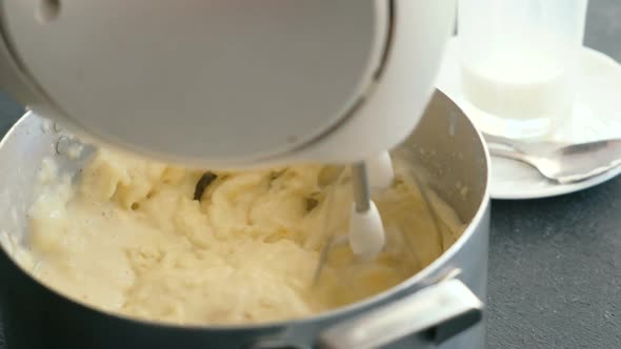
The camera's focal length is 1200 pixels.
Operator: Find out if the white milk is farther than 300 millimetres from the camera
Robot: Yes.
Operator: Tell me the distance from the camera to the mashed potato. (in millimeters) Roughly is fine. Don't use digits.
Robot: Five hundred sixty-three millimetres.
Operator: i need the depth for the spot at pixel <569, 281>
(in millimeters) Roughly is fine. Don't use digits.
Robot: Five hundred fifty-four millimetres.
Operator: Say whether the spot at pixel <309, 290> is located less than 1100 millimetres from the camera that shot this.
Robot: Yes.
